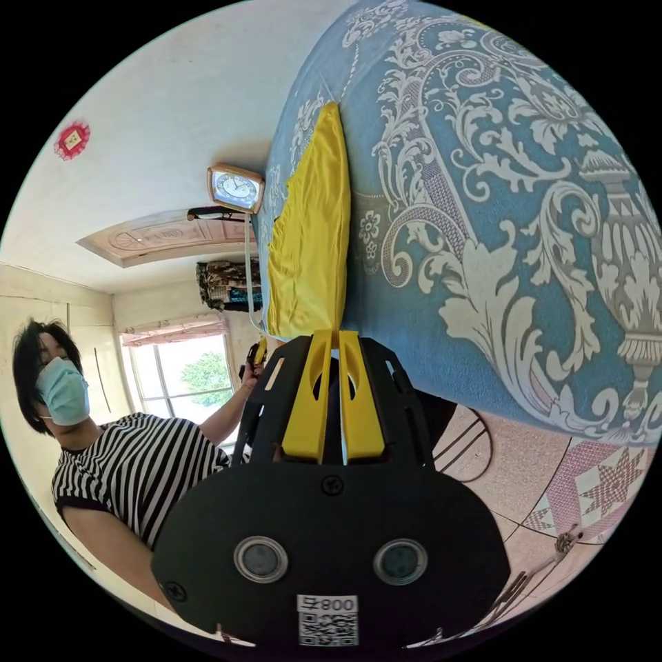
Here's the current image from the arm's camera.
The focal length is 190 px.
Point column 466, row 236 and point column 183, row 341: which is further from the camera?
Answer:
In terms of distance to the camera, between point column 466, row 236 and point column 183, row 341 the larger belongs to point column 183, row 341.
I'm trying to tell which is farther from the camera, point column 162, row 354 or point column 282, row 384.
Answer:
Comparing point column 282, row 384 and point column 162, row 354, the more distant object is point column 162, row 354.
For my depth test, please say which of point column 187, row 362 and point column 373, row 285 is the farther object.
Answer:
Between point column 187, row 362 and point column 373, row 285, the object deeper in the scene is point column 187, row 362.
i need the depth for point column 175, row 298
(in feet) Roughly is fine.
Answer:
From the viewpoint of this photo, point column 175, row 298 is 10 feet away.
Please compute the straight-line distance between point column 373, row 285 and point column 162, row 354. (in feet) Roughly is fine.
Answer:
Measured point to point, point column 373, row 285 and point column 162, row 354 are 15 feet apart.
